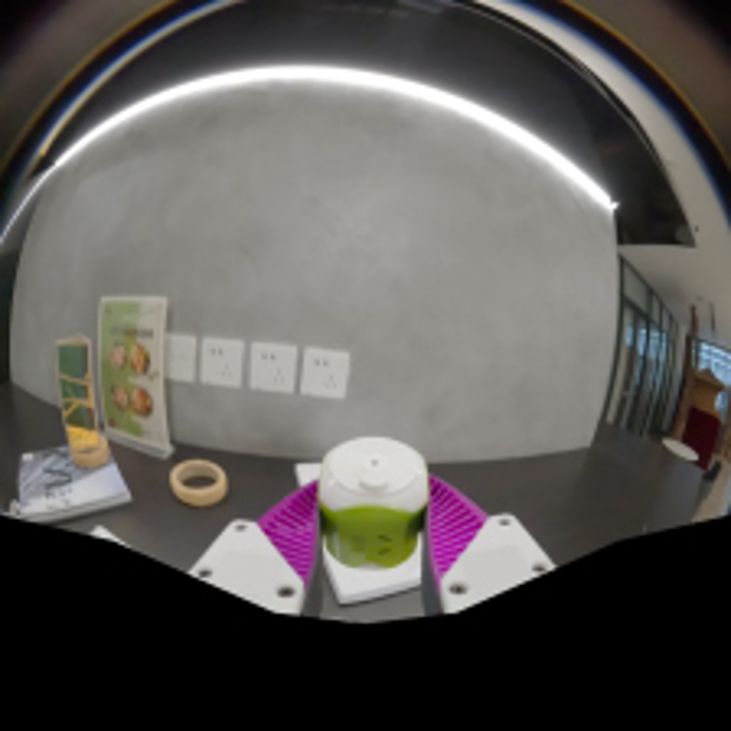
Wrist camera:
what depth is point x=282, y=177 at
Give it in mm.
466

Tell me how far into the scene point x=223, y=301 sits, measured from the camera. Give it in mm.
489

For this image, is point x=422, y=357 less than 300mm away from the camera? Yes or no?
No.

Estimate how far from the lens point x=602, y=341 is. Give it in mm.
694

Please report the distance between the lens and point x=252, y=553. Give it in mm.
74

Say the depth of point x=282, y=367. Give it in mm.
530

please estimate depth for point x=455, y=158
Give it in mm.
519

